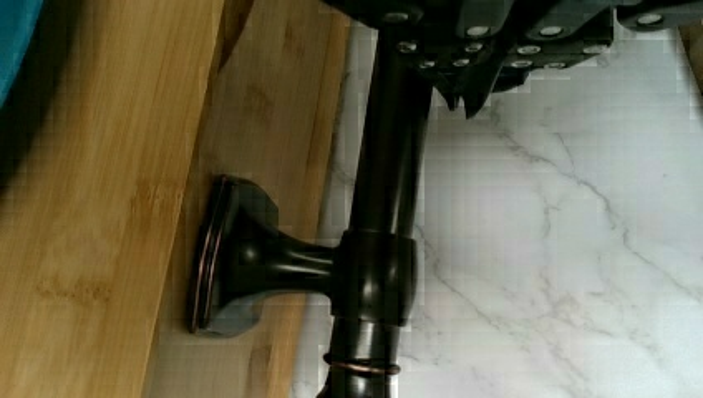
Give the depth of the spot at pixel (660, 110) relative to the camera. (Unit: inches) 9.7in.
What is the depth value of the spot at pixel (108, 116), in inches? 5.8in.
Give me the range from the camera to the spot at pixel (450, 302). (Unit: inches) 9.8in.
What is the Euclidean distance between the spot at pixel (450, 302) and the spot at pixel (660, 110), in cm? 13.7cm.
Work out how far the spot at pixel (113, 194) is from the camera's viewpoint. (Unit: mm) 142mm.
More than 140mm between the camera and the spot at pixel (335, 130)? Yes.
